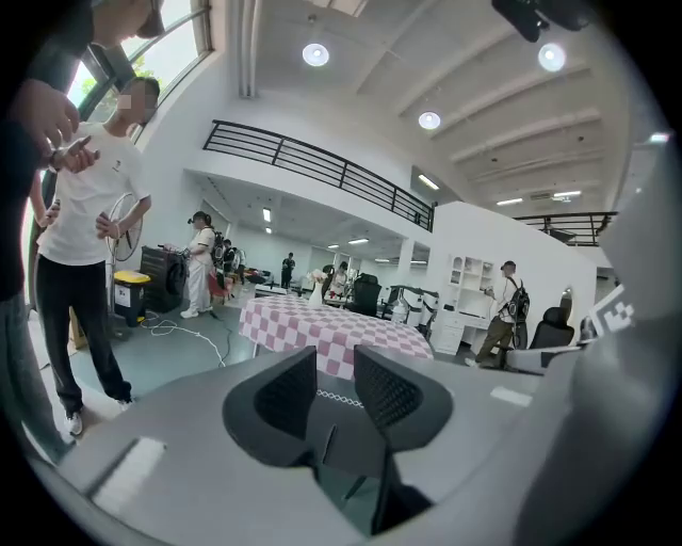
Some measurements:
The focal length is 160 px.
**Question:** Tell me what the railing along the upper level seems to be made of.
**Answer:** The railing seems to be made of black-painted metal.

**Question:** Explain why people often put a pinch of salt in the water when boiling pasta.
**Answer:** People salt the water so that the pasta takes on some flavour as it cooks.

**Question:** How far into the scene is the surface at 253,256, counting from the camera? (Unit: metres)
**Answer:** 6.48 m

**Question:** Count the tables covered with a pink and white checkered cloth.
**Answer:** There is one table covered with a pink and white checkered cloth.

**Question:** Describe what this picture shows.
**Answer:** A fisheye view past a dark gripper shows a bright, high-ceilinged room with several people standing around, a table with a checkered cloth, desks, chairs and an upper level with black railings.

